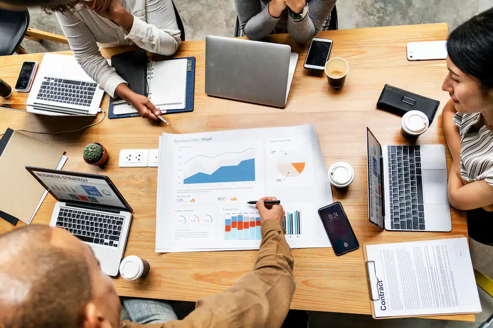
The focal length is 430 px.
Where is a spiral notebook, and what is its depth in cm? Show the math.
Position in the image: (163, 87)
Edge pixels: (114, 114), (187, 68)
Size in pixels = √((187 - 114)² + (114 - 68)²) = 86 px
Physical size ≈ 31.4 cm
Distance = focal length × physical size / size in pixels = 430 × 31.4 / 86 = 157.0 cm
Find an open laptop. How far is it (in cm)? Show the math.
Position in the image: (89, 212)
Edge pixels: (29, 166), (123, 251)
Size in pixels = √((123 - 29)² + (251 - 166)²) = 127 px
Physical size ≈ 41.3 cm
Distance = focal length × physical size / size in pixels = 430 × 41.3 / 127 = 139.8 cm
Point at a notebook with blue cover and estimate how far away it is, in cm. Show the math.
Position in the image: (188, 93)
Edge pixels: (109, 118), (195, 82)
Size in pixels = √((195 - 109)² + (118 - 82)²) = 93 px
Physical size ≈ 33.3 cm
Distance = focal length × physical size / size in pixels = 430 × 33.3 / 93 = 154.0 cm
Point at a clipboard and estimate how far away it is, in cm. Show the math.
Position in the image: (432, 316)
Edge pixels: (363, 256), (474, 320)
Size in pixels = √((474 - 363)² + (320 - 256)²) = 128 px
Physical size ≈ 36.0 cm
Distance = focal length × physical size / size in pixels = 430 × 36.0 / 128 = 120.9 cm
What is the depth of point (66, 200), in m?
1.472
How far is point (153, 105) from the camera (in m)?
1.520
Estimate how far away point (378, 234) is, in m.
1.299
